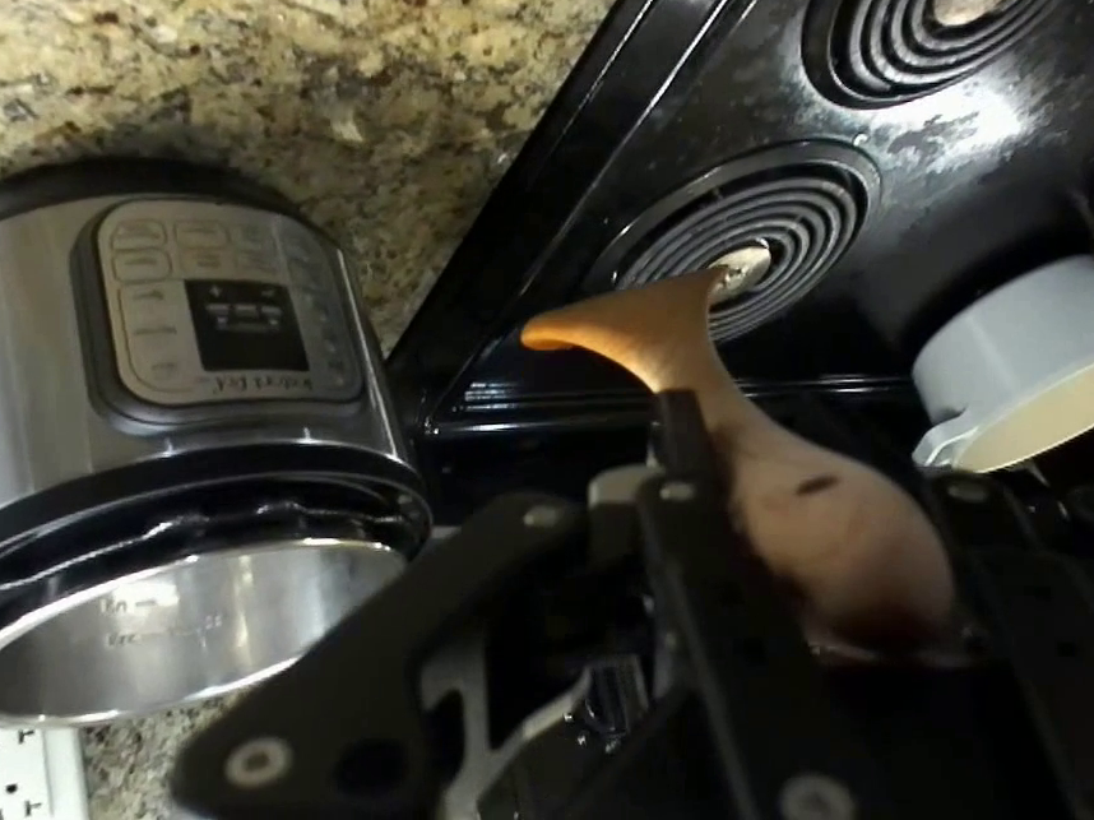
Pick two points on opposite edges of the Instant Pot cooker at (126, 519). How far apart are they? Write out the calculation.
Real size ≈ 28.5 cm
Edges: (68, 725), (224, 173)
Size in pixels = √((224 - 68)² + (725 - 173)²) = 574 px
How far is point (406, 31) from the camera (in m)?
0.45
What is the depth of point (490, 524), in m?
0.12
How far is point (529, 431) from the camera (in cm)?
71.7
